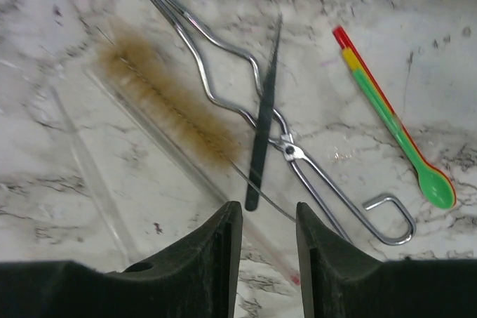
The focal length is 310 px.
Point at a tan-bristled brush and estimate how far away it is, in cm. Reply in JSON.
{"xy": [133, 67], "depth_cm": 16.7}
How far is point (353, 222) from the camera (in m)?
0.224
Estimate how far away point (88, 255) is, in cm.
21.2
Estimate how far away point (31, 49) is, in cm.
15.8
